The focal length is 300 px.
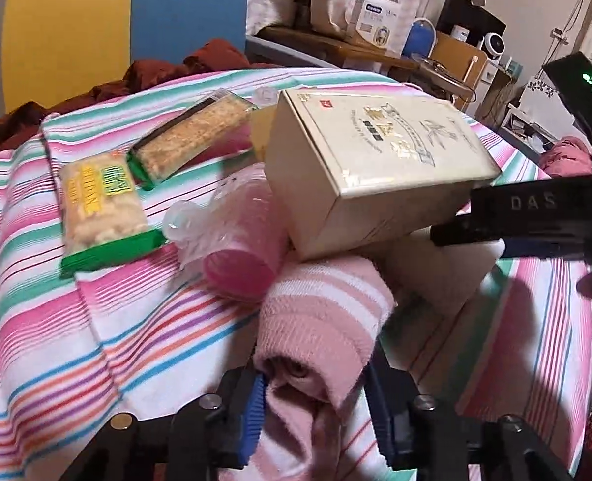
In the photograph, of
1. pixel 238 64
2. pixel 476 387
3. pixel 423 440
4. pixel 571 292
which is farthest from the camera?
pixel 238 64

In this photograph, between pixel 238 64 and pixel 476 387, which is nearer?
pixel 476 387

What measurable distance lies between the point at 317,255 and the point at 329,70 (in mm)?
456

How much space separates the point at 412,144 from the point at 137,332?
0.139m

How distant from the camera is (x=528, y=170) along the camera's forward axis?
454 mm

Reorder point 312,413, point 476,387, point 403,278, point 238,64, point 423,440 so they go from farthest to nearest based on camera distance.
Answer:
point 238,64, point 403,278, point 476,387, point 312,413, point 423,440

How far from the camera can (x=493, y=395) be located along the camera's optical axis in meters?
0.121

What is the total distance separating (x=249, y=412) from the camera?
0.074 meters

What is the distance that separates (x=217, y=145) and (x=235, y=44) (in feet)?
2.526

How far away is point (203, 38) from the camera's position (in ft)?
2.349

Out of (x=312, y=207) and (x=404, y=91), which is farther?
(x=404, y=91)

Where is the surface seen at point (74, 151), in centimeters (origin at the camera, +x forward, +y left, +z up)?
(20.8, 19.8, 8.2)

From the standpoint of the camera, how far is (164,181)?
0.203 meters

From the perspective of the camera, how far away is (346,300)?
103 millimetres

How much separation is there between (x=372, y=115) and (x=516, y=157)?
58.4 centimetres

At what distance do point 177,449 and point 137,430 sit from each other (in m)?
0.018

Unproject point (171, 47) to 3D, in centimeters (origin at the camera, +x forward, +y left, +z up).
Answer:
(67.1, 35.4, 54.4)

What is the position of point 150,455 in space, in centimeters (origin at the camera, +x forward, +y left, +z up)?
(5.9, 4.0, -5.6)

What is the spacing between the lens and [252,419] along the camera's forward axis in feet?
0.245

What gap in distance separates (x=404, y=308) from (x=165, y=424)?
0.132 m

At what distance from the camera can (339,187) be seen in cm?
8.8

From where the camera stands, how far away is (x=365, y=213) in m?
0.102

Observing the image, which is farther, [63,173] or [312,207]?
[63,173]
